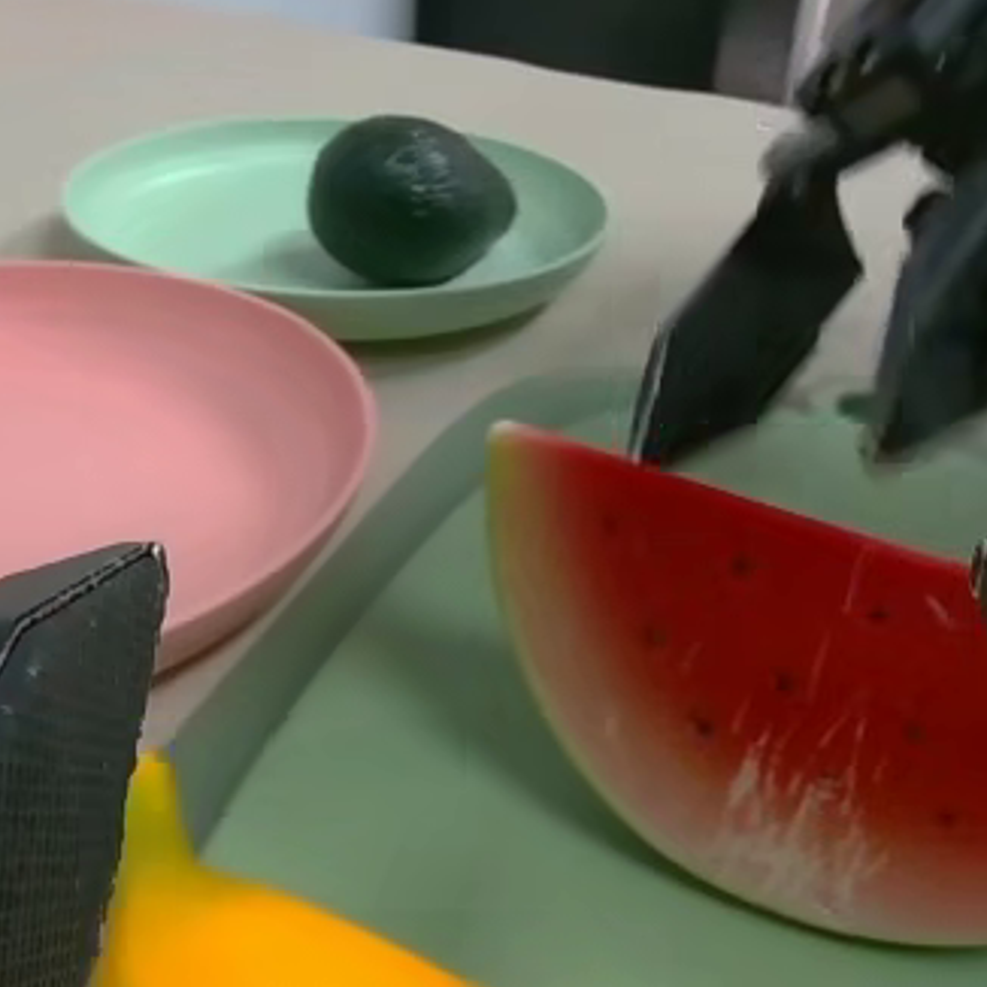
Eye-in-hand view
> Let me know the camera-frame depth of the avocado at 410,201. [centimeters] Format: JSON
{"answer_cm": 37.9}
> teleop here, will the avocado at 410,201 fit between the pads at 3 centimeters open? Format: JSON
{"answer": false}
